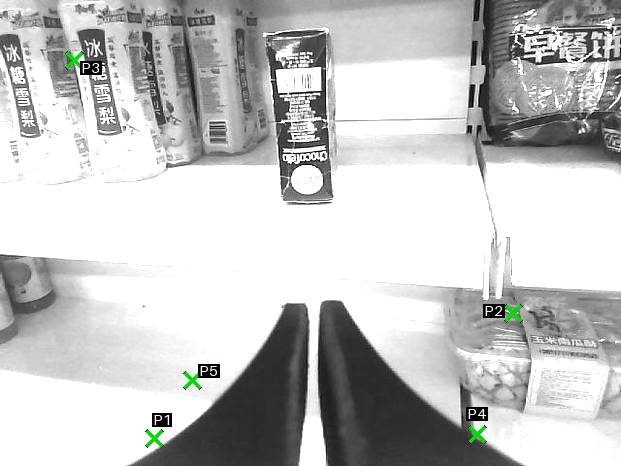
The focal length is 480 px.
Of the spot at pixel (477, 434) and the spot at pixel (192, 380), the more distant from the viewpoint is the spot at pixel (192, 380).
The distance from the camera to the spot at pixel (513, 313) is 58.5 cm.
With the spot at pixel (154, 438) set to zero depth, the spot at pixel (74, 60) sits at -12.9 cm.
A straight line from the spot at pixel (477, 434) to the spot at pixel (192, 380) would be 36.9 cm long.
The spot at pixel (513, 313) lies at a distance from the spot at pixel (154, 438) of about 45.2 cm.
